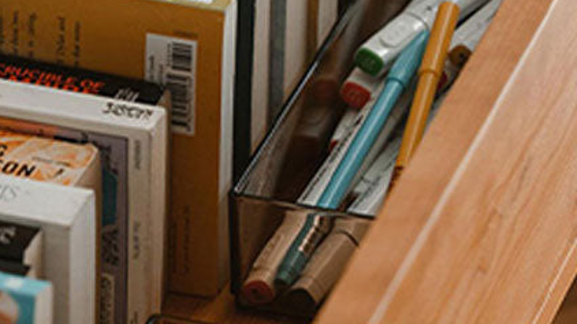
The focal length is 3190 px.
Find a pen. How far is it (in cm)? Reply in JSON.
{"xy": [353, 157], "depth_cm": 127.6}
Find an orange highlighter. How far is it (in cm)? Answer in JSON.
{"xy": [427, 84], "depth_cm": 127.6}
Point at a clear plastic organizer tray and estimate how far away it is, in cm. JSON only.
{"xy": [361, 17], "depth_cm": 134.6}
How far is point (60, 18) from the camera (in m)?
1.234
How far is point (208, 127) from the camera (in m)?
1.236
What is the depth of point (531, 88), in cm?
117.1
